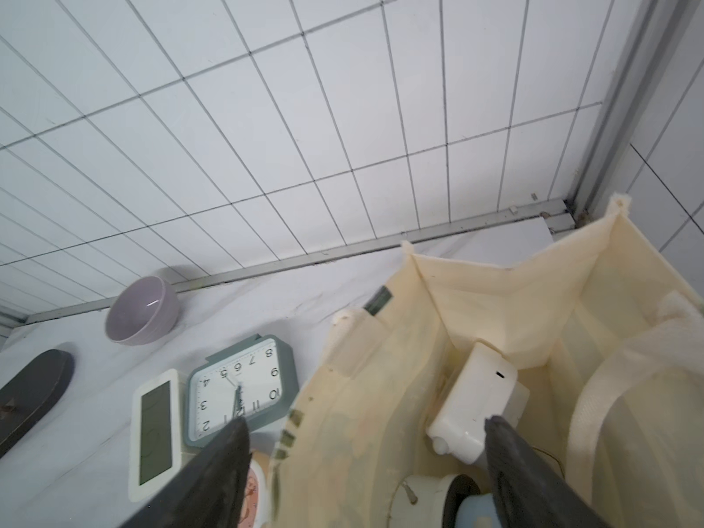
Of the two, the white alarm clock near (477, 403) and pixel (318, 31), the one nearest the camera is the white alarm clock near (477, 403).
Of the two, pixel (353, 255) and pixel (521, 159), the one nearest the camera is pixel (521, 159).
